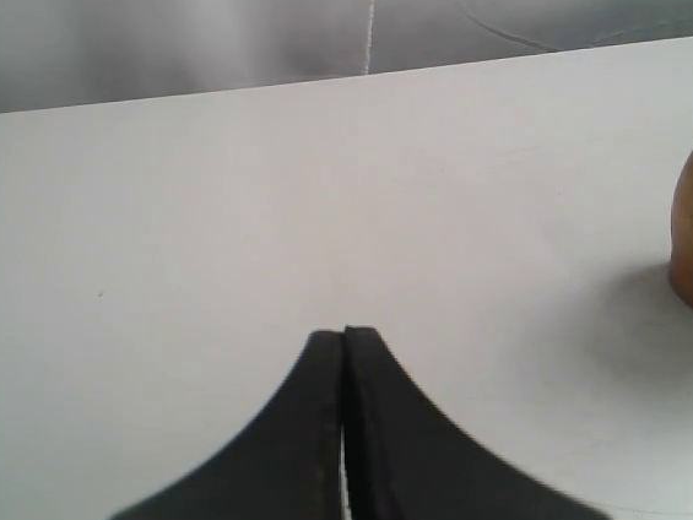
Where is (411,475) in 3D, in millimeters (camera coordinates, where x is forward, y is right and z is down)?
(67, 7, 23)

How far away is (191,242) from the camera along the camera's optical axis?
1.444 ft

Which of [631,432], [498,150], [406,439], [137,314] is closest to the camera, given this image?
[406,439]

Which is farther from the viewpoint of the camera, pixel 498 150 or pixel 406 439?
pixel 498 150

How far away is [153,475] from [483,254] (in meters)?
0.235

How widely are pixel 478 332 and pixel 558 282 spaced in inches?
2.62

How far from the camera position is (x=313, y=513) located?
0.188 ft

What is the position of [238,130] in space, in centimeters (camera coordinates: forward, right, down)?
(54.0, -9.8, -11.7)

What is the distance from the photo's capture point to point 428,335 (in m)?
0.354

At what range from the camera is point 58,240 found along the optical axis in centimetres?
46.4

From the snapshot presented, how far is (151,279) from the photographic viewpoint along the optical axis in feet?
1.384

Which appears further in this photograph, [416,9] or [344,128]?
[416,9]

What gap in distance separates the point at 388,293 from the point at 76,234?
0.253 metres

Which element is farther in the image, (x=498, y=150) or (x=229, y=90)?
(x=229, y=90)

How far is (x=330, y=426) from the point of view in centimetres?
8.1

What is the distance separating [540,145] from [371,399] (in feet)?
1.423

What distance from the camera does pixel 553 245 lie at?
399 millimetres

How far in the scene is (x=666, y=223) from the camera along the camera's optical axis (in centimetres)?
41.1

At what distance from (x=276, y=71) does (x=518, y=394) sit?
0.456 metres

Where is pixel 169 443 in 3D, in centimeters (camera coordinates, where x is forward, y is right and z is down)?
(34.0, -9.8, 10.2)

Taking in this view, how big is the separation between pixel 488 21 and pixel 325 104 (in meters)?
0.232

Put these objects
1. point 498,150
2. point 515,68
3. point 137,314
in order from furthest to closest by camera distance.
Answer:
point 515,68, point 498,150, point 137,314

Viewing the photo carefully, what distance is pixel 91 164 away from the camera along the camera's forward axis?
52.3 cm
